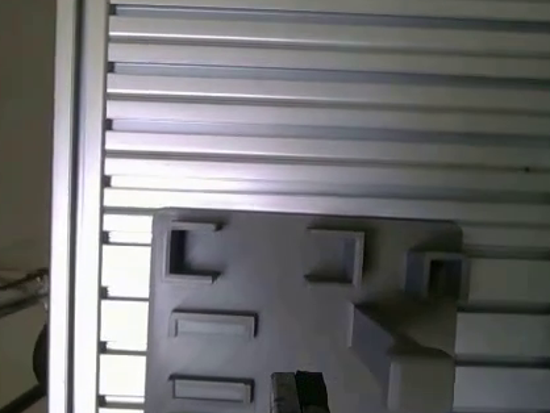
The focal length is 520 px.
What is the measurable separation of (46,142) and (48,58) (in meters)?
0.18

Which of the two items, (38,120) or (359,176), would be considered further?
(38,120)

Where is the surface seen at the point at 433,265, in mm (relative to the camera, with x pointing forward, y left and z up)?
(346, -105, -39)

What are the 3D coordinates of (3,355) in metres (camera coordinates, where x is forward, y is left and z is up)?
(1.130, 0.619, -0.339)

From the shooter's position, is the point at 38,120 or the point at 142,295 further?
the point at 38,120

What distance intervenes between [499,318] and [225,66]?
0.26m

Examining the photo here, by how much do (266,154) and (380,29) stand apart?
117 mm

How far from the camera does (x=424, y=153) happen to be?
37.3 cm

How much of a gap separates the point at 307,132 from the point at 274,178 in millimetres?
39

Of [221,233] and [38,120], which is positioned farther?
[38,120]

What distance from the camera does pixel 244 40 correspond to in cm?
37.1

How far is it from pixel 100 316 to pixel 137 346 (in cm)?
3.4

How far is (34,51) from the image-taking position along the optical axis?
1.15m

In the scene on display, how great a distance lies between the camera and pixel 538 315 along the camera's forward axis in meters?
0.37

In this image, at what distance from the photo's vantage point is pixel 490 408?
37.0cm

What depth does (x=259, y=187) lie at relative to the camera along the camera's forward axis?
36.9 cm

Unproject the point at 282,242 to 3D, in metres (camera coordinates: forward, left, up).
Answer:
(0.362, -0.005, -0.026)

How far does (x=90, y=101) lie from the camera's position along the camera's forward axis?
36.8cm

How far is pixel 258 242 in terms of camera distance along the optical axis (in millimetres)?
361

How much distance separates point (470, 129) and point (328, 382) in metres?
0.20

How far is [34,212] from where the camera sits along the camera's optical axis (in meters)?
1.14
